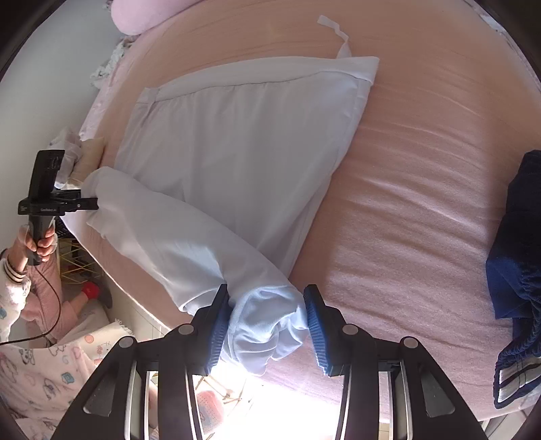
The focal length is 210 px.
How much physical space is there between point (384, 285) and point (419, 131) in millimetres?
137

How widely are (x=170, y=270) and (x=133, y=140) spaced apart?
0.270m

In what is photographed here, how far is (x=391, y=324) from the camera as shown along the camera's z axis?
127 mm

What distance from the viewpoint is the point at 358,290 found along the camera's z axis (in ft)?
0.464

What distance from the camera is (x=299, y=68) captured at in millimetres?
168

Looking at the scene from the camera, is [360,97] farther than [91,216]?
No

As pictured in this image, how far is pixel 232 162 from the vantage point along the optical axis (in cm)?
18.6

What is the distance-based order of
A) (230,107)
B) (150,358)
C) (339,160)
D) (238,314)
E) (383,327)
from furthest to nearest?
1. (230,107)
2. (339,160)
3. (383,327)
4. (238,314)
5. (150,358)

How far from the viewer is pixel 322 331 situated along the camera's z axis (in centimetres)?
8.1

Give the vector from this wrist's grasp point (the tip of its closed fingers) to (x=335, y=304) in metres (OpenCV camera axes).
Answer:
(0.048, 0.017, 0.017)

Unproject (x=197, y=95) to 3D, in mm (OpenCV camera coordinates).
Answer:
(-95, -181, 220)

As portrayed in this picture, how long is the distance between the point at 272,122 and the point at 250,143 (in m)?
0.028

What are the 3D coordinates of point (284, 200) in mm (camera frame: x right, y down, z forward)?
(12, -26, 162)

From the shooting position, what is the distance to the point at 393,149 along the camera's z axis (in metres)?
0.142

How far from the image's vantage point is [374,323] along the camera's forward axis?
0.434ft

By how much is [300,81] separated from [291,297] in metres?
0.194

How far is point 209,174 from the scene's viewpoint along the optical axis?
0.639 ft

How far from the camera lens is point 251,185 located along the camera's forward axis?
176 millimetres

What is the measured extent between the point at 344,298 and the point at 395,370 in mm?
85

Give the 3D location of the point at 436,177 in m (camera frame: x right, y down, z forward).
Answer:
(0.135, -0.046, 0.126)

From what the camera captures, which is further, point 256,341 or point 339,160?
point 339,160

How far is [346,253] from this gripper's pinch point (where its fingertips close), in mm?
63

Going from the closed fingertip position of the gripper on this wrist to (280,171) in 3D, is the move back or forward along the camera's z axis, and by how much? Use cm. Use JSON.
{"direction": "forward", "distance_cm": 3.8}

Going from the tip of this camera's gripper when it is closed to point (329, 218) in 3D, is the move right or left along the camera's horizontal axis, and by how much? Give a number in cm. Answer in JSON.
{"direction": "right", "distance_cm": 4.4}

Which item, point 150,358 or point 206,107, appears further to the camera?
point 206,107

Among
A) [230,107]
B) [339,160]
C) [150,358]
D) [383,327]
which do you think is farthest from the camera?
[230,107]

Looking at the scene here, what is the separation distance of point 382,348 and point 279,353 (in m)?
0.078
